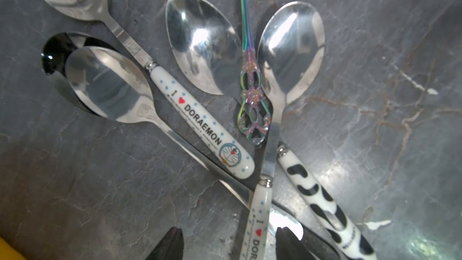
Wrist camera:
If I add a logo on one half, which half makes it overlap the cow-patterned handle, right or left?
=> Right.
Turning the picture 90 degrees anticlockwise into portrait, which half would hold the cow-patterned handle, the top or bottom?
=> Top.
